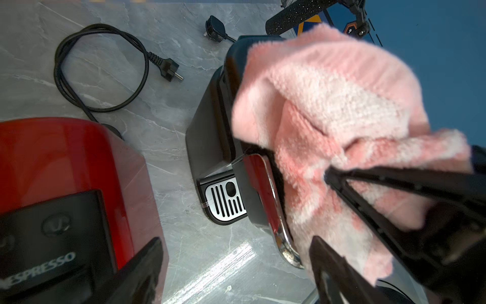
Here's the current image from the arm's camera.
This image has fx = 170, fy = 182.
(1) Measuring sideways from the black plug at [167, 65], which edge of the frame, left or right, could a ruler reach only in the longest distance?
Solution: right
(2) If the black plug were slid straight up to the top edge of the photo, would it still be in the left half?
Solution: yes
